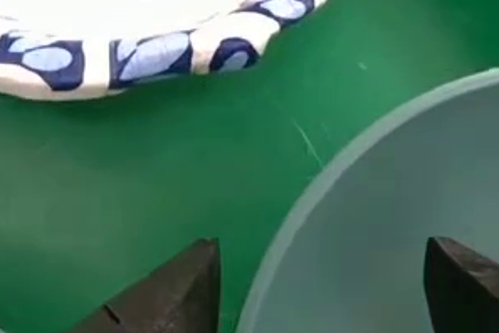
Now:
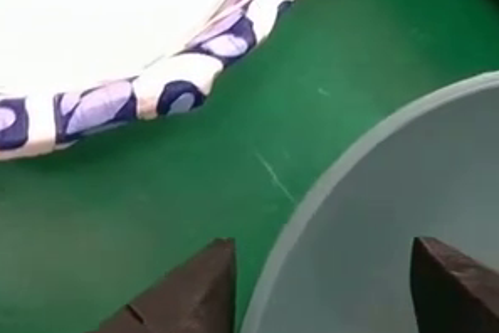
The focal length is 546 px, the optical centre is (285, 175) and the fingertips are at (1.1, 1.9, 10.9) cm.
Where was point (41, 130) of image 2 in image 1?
[95, 74]
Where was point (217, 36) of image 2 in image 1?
out of view
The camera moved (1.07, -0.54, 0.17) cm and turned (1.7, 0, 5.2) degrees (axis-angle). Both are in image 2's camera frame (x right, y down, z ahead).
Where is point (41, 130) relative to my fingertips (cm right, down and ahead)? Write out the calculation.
Same point in image 1: (95, 74)
Lens distortion: small
Corrected for the turn = (95, 74) rotated by (-1.7, 0, -5.2) degrees = (88, 108)
Shift in x = 88 - 41 = 47 px
Pixels from centre = 88 - 285 = -197 px
Depth = (focal length × move right - pixels from centre × move ahead) / shift = (546 × 1.07 - (-197) × 0.17) / 47 = (584.22 - (-33.49)) / 47 = 617.71 / 47 = 13.1 cm
Right of the camera = (x - centre x) × depth / focal length = (41 - 285) × 13.1 / 546 = -5.9 cm
Down from the camera = (y - centre y) × depth / focal length = (130 - 175) × 13.1 / 546 = -1.1 cm
Offset = (right, down, depth) - fingertips = (-5.9, -1.1, 13.1) - (1.1, 1.9, 10.9) = (-7.0, -3.0, 2.2) cm
Between the fingers? no
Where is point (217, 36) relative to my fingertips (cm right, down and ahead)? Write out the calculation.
Same point in image 1: out of view, so can't triangulate
Depth ≈ 13.6 cm
Right of the camera = (x - centre x) × depth / focal length = (217 - 285) × 13.6 / 546 = -1.7 cm
Down from the camera = (y - centre y) × depth / focal length = (36 - 175) × 13.6 / 546 = -3.5 cm
Offset = (right, down, depth) - fingertips = (-1.7, -3.5, 13.6) - (1.1, 1.9, 10.9) = (-2.8, -5.4, 2.7) cm
Between the fingers? no
